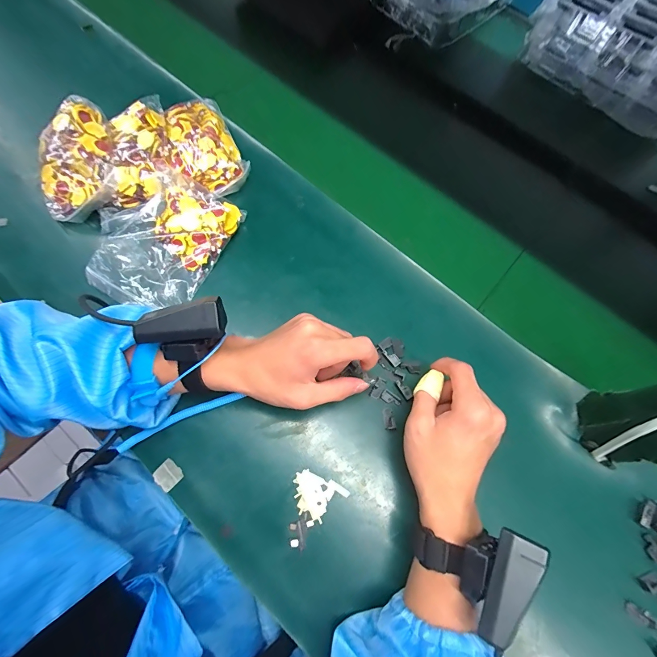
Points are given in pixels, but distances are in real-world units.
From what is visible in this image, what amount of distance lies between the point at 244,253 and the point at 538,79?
661 mm

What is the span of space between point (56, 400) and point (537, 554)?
0.378 metres

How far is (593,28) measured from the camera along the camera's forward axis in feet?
1.708

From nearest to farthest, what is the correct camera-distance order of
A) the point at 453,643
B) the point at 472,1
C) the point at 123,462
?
the point at 453,643, the point at 123,462, the point at 472,1

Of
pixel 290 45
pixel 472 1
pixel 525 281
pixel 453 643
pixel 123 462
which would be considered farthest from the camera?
pixel 290 45

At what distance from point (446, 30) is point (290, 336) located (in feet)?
1.994

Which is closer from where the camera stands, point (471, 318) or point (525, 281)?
point (471, 318)

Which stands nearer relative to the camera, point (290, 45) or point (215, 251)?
point (215, 251)

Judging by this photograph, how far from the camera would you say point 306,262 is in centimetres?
41.3

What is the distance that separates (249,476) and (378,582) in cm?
14.6

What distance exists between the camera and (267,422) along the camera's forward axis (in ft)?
1.134

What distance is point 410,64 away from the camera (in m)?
0.664

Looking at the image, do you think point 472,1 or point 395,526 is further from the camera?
point 472,1

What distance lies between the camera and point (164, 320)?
275 millimetres

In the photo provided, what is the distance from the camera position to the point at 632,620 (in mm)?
302

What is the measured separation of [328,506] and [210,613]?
18.7 centimetres

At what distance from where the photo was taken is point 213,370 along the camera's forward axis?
0.297 metres

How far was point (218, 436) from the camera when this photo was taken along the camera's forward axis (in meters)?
0.338

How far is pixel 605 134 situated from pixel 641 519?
0.661 m

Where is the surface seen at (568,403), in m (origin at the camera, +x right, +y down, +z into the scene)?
(0.253, 0.079, 0.360)

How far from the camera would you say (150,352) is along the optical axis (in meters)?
0.305

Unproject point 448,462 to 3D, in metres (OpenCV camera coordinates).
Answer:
(0.097, 0.109, 0.278)

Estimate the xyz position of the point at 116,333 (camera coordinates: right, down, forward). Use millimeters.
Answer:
(-194, 5, 314)
